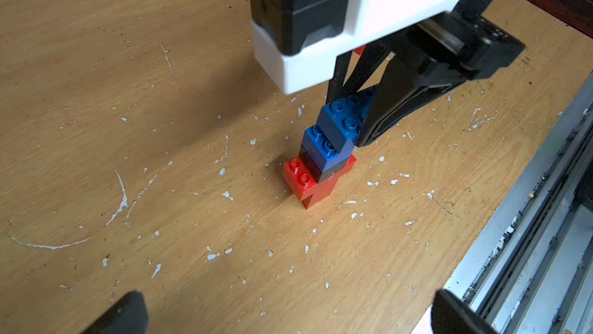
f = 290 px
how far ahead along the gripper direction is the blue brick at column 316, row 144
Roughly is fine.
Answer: About 6 inches, forward only.
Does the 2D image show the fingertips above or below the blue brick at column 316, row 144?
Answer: In the 2D image, the fingertips are below the blue brick at column 316, row 144.
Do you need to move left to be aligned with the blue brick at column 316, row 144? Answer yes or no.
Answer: no
